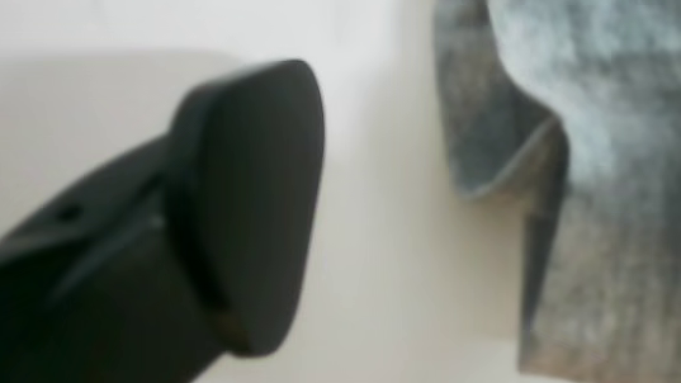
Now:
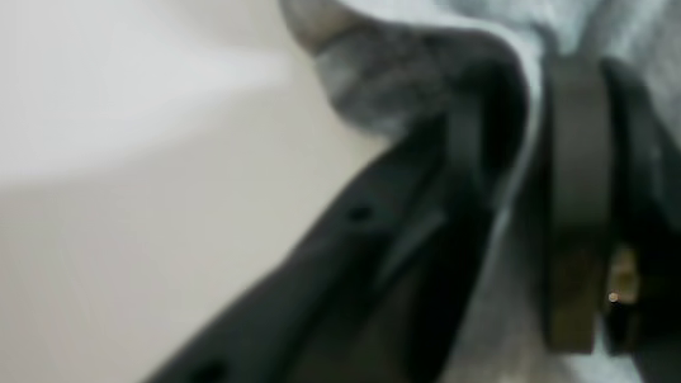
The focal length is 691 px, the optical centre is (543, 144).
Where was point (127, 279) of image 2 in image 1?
out of view
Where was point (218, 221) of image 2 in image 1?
[375, 350]
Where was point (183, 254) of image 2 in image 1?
[334, 374]
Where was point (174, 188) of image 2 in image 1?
[340, 315]
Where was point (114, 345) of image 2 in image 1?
out of view
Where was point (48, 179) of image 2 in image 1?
hidden
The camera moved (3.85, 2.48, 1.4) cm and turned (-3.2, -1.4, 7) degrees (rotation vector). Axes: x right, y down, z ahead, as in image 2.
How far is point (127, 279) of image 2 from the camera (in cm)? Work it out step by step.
In image 1: out of view, so can't triangulate
Depth by eye ~ 14.7 cm
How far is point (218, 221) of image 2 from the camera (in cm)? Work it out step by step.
In image 1: (375, 350)
Lens distortion: small
Corrected for the turn = (375, 350) rotated by (3.2, 1.4, -7) degrees = (419, 325)
Parallax in x = 419 - 218 = 201 px
Pixels from centre = 419 - 543 = -124 px
Depth = (focal length * move right - pixels from centre * move ahead) / parallax = (691 * 3.85 - (-124) * 1.4) / 201 = (2660.35 - (-173.6)) / 201 = 2833.95 / 201 = 14.1 cm
